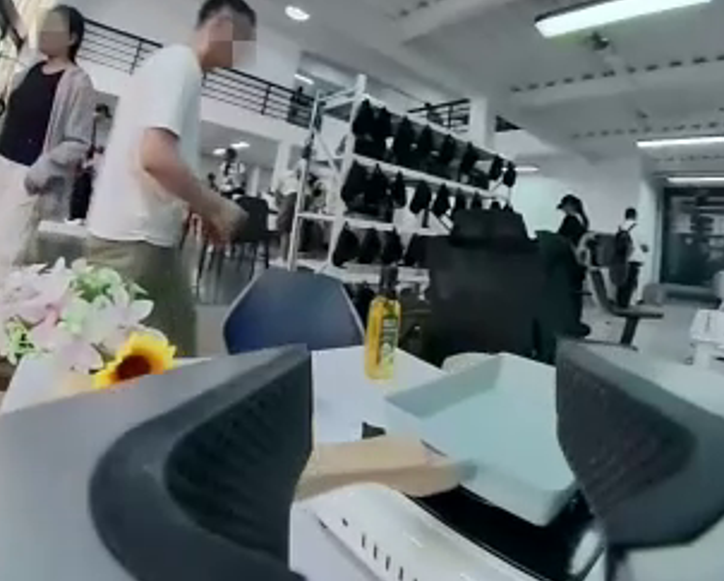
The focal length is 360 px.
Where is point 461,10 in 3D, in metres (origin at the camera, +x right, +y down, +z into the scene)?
(0.692, -2.063, 2.087)

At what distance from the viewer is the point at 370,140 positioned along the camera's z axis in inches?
92.02

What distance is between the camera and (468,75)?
11.062 ft

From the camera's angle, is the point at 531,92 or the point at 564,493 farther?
the point at 531,92

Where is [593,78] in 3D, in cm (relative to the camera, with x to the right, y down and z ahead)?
(245.6, -215.3, 287.3)

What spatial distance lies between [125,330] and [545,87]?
4.455 m

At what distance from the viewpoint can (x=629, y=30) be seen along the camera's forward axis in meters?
1.918

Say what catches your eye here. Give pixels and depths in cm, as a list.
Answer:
- handle (377,471): 21.2 cm
- pan (495,418): 36.2 cm

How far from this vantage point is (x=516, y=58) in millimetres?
2933

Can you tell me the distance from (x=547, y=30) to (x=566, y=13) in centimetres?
23.5

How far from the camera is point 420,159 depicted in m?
2.636

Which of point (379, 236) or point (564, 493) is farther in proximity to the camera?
point (379, 236)

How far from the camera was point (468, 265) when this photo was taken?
1494 millimetres

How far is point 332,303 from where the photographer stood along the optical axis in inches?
51.67

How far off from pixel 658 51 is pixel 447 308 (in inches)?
124.51

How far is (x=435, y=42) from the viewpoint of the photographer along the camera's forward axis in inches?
116.30

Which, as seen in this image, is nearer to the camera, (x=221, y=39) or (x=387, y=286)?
(x=387, y=286)

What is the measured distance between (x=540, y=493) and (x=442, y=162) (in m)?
2.870
